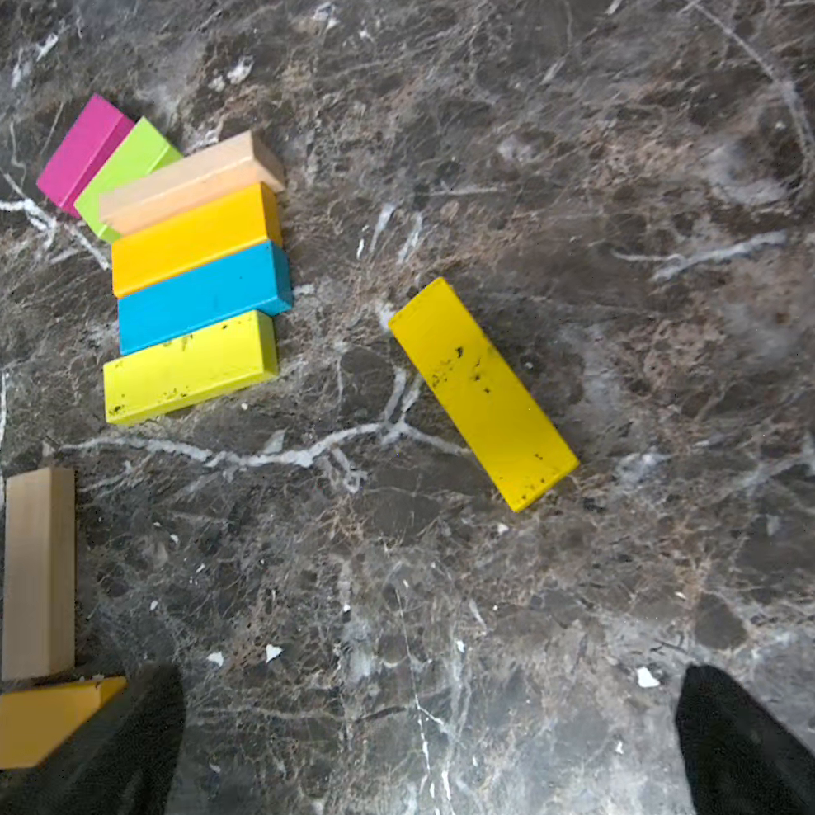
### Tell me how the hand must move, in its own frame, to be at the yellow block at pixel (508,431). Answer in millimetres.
right 30 / down 26 / forward 119

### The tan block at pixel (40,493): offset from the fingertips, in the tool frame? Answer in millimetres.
left 192 / down 85 / forward 157

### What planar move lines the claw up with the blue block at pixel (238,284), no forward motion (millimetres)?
left 91 / up 4

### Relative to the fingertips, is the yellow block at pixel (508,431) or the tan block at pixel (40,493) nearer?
yellow block

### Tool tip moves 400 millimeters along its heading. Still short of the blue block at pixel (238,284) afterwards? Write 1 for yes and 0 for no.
0

